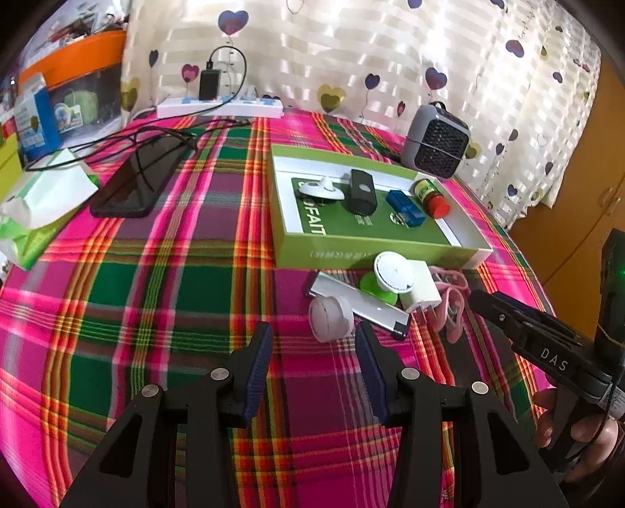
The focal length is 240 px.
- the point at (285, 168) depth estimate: 25.9 cm
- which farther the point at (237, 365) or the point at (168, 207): the point at (168, 207)
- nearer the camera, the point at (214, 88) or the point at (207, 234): the point at (207, 234)
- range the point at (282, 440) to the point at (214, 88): 52.0 cm
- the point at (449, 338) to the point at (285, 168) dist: 24.1 cm
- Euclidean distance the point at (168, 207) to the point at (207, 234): 5.6 cm
